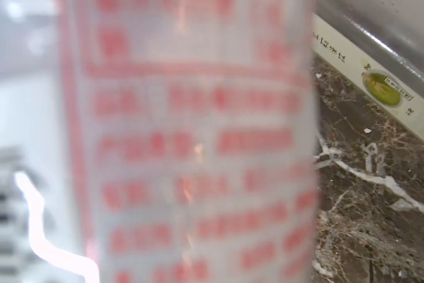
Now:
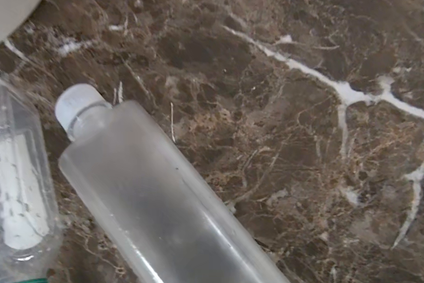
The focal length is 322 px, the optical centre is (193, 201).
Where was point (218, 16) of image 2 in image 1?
out of view
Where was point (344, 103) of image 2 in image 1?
out of view
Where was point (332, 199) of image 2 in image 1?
out of view
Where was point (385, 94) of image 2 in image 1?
out of view
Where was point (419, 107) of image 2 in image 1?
out of view
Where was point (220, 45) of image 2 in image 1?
out of view
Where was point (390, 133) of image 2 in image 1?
out of view
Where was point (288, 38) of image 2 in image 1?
out of view
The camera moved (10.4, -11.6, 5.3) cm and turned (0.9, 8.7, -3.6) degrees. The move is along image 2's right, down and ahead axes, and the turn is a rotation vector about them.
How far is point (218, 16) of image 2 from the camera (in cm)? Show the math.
Same point in image 1: out of view, so can't triangulate
Depth ≈ 24.0 cm
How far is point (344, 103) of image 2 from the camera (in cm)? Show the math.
Same point in image 1: out of view, so can't triangulate
Depth ≈ 22.1 cm
